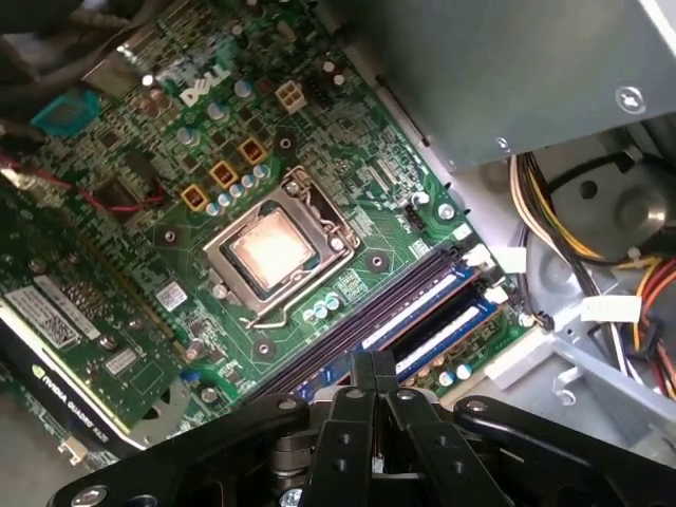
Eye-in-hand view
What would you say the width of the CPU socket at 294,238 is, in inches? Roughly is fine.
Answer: 3 inches
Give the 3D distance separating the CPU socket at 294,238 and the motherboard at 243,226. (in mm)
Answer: 26 millimetres
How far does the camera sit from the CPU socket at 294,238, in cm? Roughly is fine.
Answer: 21 centimetres
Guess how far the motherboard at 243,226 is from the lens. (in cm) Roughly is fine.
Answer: 21 centimetres
